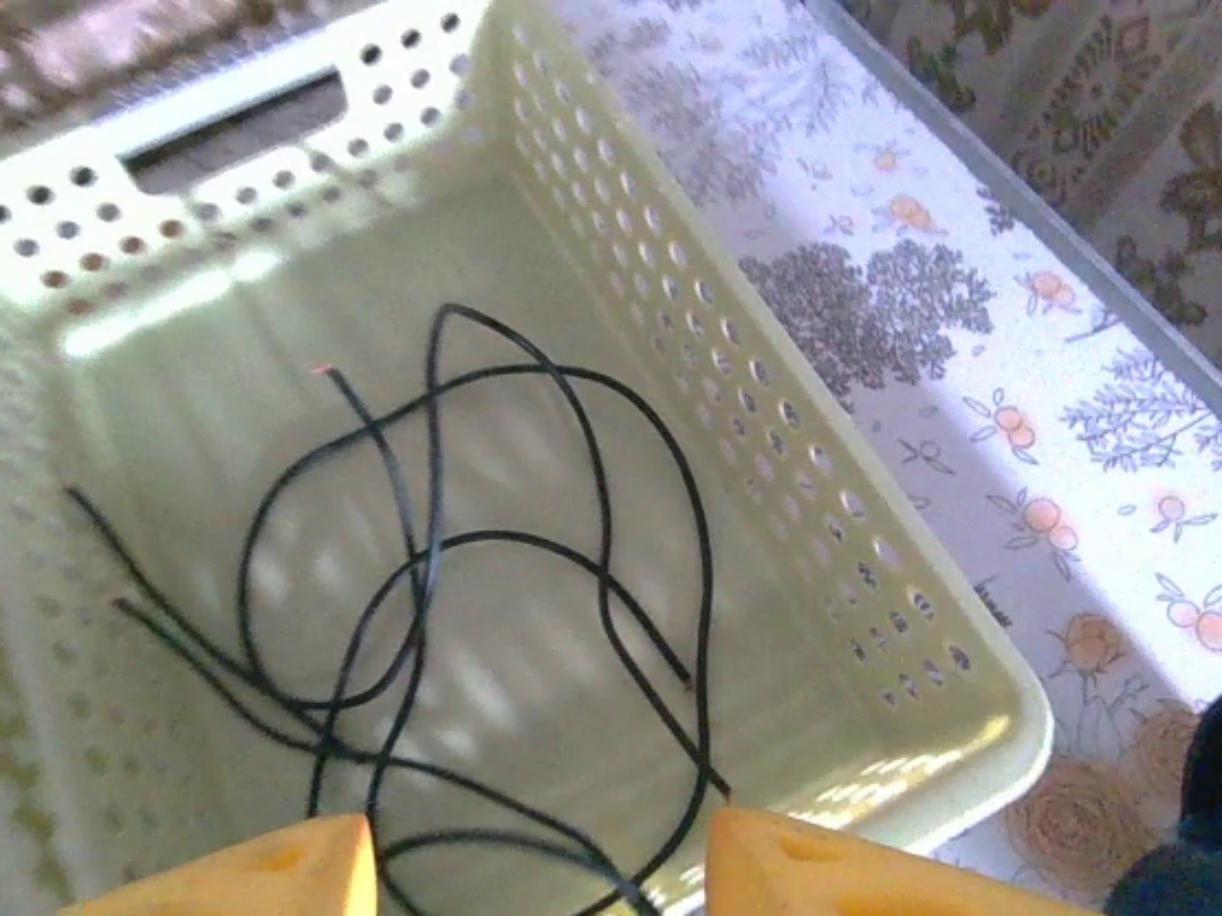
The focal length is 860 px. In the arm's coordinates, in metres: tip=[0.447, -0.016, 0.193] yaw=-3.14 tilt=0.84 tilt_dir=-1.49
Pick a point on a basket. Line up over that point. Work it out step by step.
Basket: at (131, 335)
Where the gripper would land: (584, 876)
Offset right in the image ≈ -0.167 m
Offset up in the image ≈ 0.194 m
Image right, in the arm's axes = (cos(yaw), sin(yaw)) = (cos(-3.14), sin(-3.14)) = (-1.000, -0.002)
Image up, in the arm's axes = (-sin(yaw), cos(yaw)) = (0.002, -1.000)
Move = offset right × image right + offset up × image up = -0.167 × (-1.000, -0.002) + 0.194 × (0.002, -1.000) = (0.167, -0.194) m
New position = tip + move = (0.447, -0.016) + (0.167, -0.194) = (0.614, -0.210) m
Distance to move = √(0.167² + (-0.194)²) = 0.256 m
Lined up already (within 0.02 m)? 0.256 ≥ 0.02, so no
